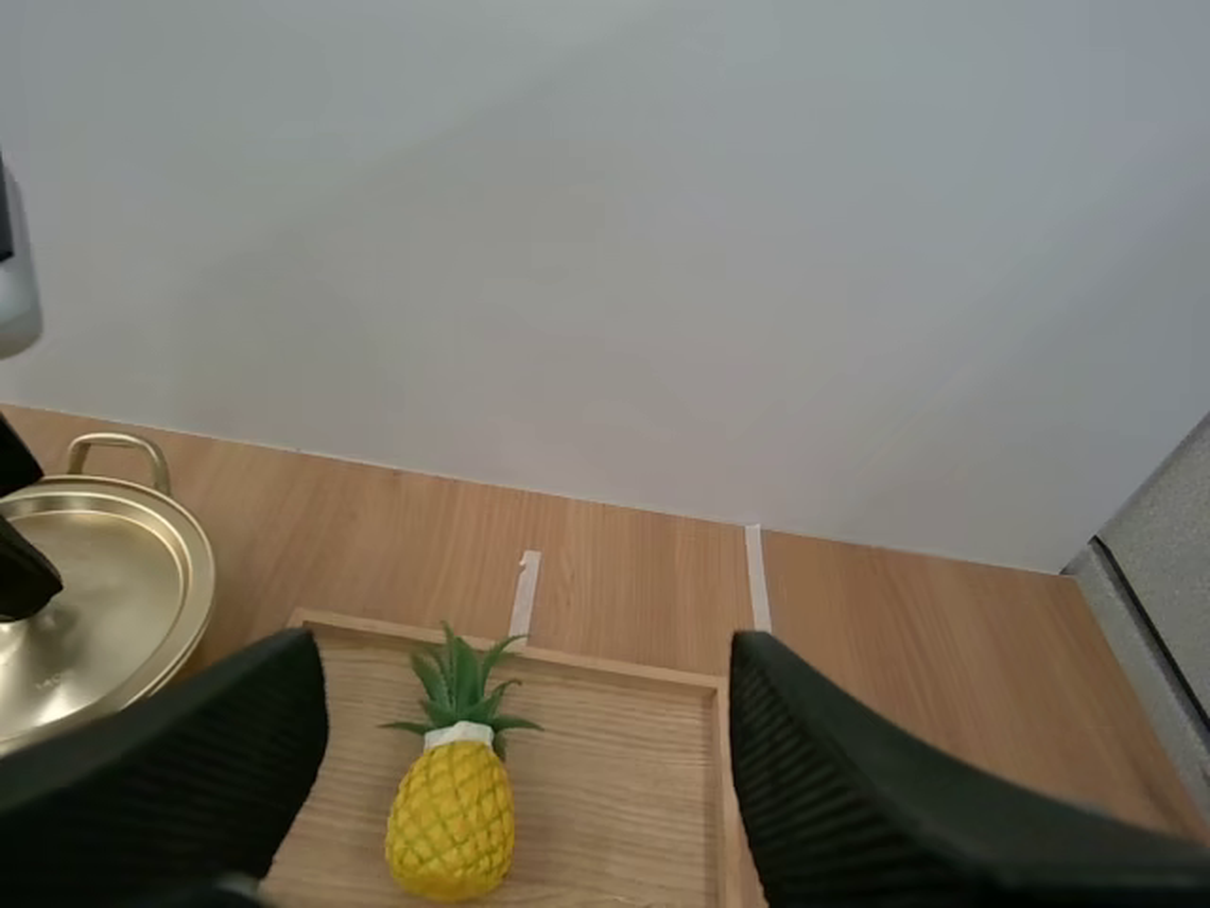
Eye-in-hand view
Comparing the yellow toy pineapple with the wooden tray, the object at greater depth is the wooden tray.
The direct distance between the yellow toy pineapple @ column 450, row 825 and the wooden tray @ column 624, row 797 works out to 11.1 cm.
